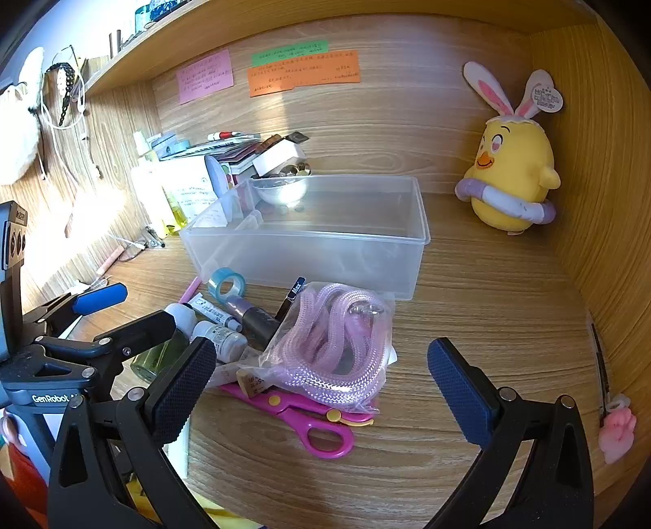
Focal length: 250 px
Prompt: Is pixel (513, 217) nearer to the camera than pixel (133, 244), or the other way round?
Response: Pixel (513, 217) is closer to the camera.

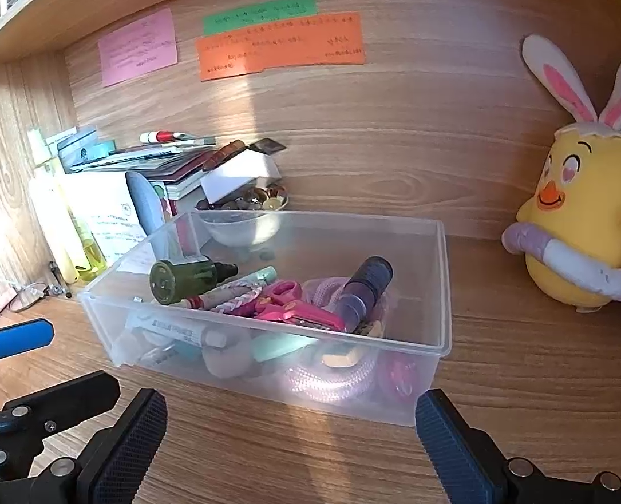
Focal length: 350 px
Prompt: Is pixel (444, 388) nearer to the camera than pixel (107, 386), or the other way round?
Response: Pixel (107, 386) is closer to the camera.

